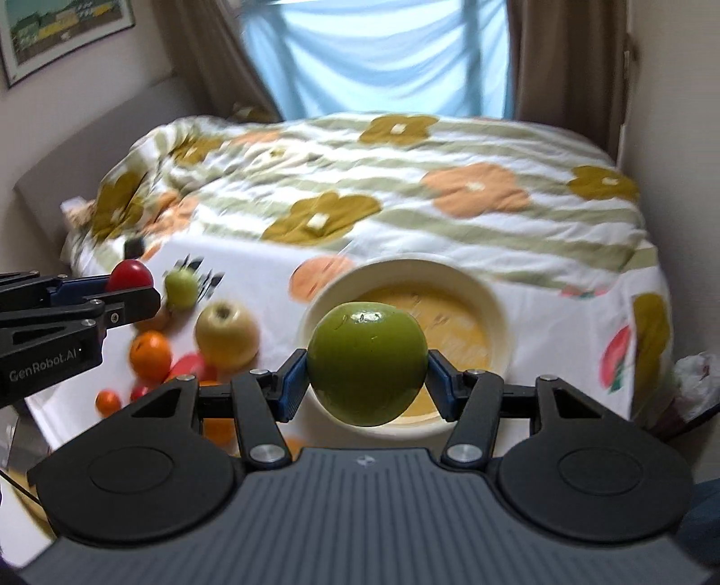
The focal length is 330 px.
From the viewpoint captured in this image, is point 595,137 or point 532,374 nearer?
point 532,374

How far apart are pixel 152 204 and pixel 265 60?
1.02m

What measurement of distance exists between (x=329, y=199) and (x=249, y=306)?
1.733 feet

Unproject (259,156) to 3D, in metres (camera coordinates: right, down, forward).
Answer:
(-0.374, -0.431, 1.113)

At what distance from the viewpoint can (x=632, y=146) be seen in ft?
2.85

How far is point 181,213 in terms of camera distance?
3.254 ft

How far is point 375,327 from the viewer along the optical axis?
0.389ft

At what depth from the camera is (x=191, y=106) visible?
147.2cm

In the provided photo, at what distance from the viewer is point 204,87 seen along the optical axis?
1486 mm

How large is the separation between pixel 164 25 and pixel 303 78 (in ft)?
2.92

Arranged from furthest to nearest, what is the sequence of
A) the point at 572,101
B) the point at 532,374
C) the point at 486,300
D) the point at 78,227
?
the point at 572,101 → the point at 78,227 → the point at 486,300 → the point at 532,374

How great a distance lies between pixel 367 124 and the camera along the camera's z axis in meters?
1.18

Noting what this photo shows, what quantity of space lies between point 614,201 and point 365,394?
0.86 m

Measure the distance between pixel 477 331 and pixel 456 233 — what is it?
428 millimetres

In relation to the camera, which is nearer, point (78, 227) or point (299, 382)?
point (299, 382)

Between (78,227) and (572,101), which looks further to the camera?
(572,101)

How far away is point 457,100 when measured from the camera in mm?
1342

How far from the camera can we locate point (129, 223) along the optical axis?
3.087 feet

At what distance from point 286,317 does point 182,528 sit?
338mm

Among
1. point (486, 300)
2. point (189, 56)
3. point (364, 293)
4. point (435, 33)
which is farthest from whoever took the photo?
point (189, 56)

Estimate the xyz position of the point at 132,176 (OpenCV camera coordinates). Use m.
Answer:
(-0.818, -0.353, 0.938)

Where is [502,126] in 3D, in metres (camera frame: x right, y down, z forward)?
(0.476, -0.518, 1.006)

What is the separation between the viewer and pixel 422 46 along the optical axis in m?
1.21
